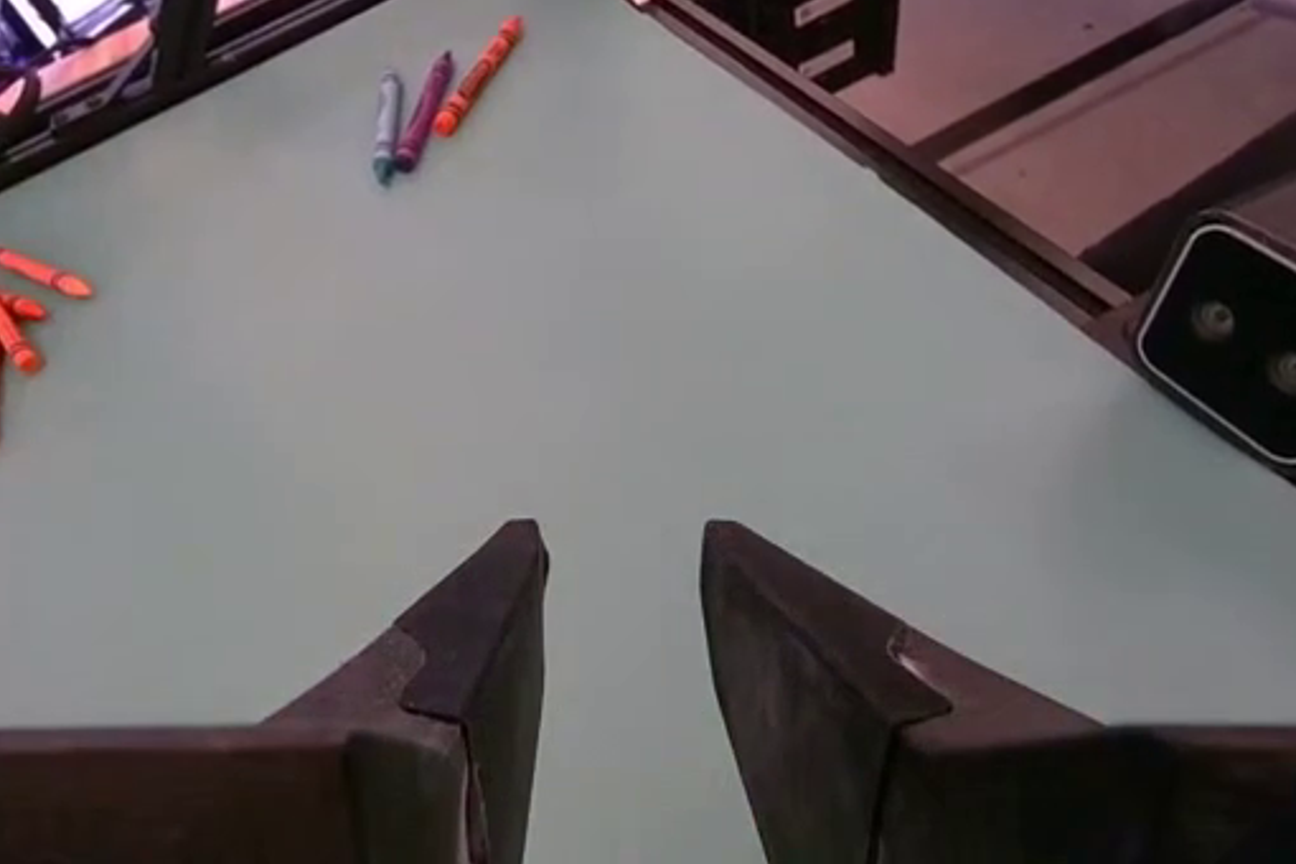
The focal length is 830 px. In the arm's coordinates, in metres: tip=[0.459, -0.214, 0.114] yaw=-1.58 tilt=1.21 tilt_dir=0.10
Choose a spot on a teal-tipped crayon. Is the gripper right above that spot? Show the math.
Teal-tipped crayon: at (382, 161)
Where the gripper would land: (713, 836)
Offset right in the picture ≈ -0.095 m
Offset up in the picture ≈ 0.266 m
Picture right, in the arm's axes = (cos(yaw), sin(yaw)) = (cos(-1.58), sin(-1.58)) = (-0.009, -1.000)
Picture up, in the arm's axes = (-sin(yaw), cos(yaw)) = (1.000, -0.009)
Move = offset right × picture right + offset up × picture up = -0.095 × (-0.009, -1.000) + 0.266 × (1.000, -0.009) = (0.267, 0.093) m
New position = tip + move = (0.459, -0.214) + (0.267, 0.093) = (0.726, -0.121) m
Distance to move = √(0.267² + 0.093²) = 0.283 m
Lined up (within 0.02 m)? 0.283 ≥ 0.02, so no
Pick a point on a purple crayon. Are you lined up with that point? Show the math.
Purple crayon: at (440, 77)
Where the gripper would land: (713, 836)
Offset right in the picture ≈ -0.071 m
Offset up in the picture ≈ 0.323 m
Picture right, in the arm's axes = (cos(yaw), sin(yaw)) = (cos(-1.58), sin(-1.58)) = (-0.009, -1.000)
Picture up, in the arm's axes = (-sin(yaw), cos(yaw)) = (1.000, -0.009)
Move = offset right × picture right + offset up × picture up = -0.071 × (-0.009, -1.000) + 0.323 × (1.000, -0.009) = (0.324, 0.068) m
New position = tip + move = (0.459, -0.214) + (0.324, 0.068) = (0.783, -0.146) m
Distance to move = √(0.324² + 0.068²) = 0.331 m
Lined up (within 0.02 m)? 0.331 ≥ 0.02, so no
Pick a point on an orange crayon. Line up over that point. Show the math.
Orange crayon: at (67, 283)
Where the gripper would land: (713, 836)
Offset right in the picture ≈ -0.242 m
Offset up in the picture ≈ 0.238 m
Picture right, in the arm's axes = (cos(yaw), sin(yaw)) = (cos(-1.58), sin(-1.58)) = (-0.009, -1.000)
Picture up, in the arm's axes = (-sin(yaw), cos(yaw)) = (1.000, -0.009)
Move = offset right × picture right + offset up × picture up = -0.242 × (-0.009, -1.000) + 0.238 × (1.000, -0.009) = (0.240, 0.240) m
New position = tip + move = (0.459, -0.214) + (0.240, 0.240) = (0.699, 0.026) m
Distance to move = √(0.240² + 0.240²) = 0.339 m
Lined up before the move (within 0.02 m)? 0.339 ≥ 0.02, so no
